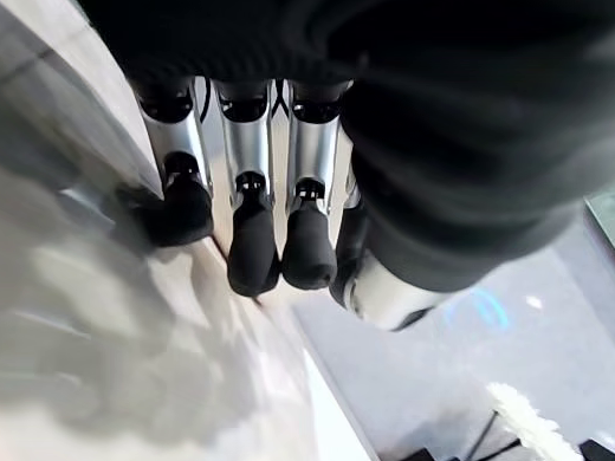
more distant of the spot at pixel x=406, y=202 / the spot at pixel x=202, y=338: the spot at pixel x=202, y=338
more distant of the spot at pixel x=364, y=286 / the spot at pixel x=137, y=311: the spot at pixel x=364, y=286
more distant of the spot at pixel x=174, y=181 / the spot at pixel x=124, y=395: the spot at pixel x=174, y=181
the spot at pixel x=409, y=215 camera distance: 7.4 cm
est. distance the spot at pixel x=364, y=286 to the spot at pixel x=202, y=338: 5.7 cm
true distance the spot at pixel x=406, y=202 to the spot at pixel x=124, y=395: 6.2 cm
